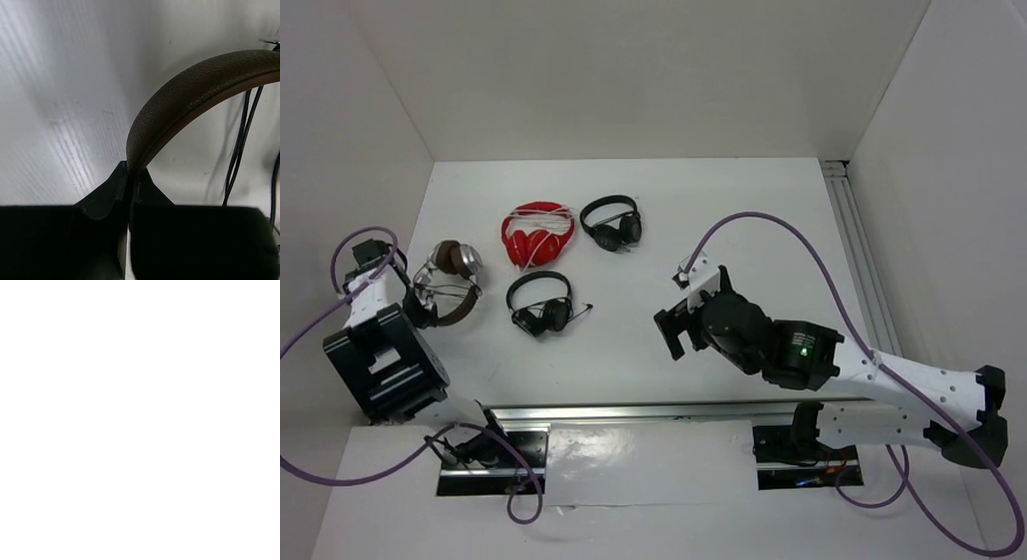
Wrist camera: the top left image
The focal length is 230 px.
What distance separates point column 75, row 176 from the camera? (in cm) Roughly 18 centimeters.
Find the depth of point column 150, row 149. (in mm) Roughly 106 millimeters.
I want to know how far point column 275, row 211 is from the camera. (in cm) Roughly 24 centimeters.
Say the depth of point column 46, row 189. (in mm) Roughly 186 millimeters.
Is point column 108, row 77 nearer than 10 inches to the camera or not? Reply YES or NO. YES.
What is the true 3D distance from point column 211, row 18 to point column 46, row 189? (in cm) Roughly 17 centimeters.
